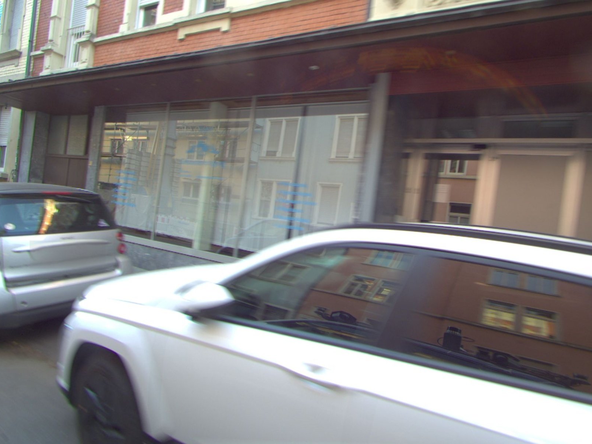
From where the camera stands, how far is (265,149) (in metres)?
6.90

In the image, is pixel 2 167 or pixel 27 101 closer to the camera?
pixel 27 101

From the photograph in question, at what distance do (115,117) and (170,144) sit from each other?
2.10m

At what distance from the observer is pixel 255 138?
7.05 metres

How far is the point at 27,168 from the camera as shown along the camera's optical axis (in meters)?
10.6

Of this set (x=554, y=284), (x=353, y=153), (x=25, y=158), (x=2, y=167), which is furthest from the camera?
(x=2, y=167)

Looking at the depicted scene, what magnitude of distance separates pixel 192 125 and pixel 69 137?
4444 mm

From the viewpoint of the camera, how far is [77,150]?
10022 millimetres

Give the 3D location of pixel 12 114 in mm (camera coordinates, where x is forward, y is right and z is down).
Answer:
(11392, -8290, -3037)

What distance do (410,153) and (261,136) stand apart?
2.75 meters

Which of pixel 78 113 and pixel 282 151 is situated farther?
pixel 78 113

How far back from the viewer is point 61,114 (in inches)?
401

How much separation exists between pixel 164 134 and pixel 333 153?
3.63 metres

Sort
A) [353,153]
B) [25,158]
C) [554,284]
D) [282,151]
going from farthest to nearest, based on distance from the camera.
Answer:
[25,158] → [282,151] → [353,153] → [554,284]

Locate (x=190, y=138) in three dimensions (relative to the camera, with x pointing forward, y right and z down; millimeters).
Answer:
(7977, -2221, -1694)

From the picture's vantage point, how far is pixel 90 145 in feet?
29.4

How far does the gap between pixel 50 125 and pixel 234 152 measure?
6.99 metres

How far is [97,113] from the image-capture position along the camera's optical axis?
8.88 meters

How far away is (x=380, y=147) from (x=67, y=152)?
9.15 m

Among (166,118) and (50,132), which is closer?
(166,118)

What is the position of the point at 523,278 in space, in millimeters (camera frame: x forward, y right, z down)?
(1187, 774, 184)

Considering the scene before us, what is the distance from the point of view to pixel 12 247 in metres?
3.70

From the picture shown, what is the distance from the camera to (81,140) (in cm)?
999
